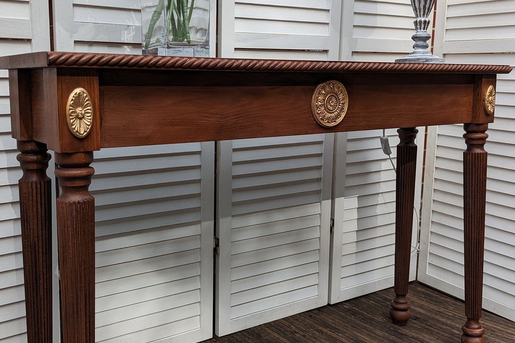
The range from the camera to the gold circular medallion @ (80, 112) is one hundred seventeen centimetres.
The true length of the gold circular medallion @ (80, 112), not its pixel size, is eight centimetres.
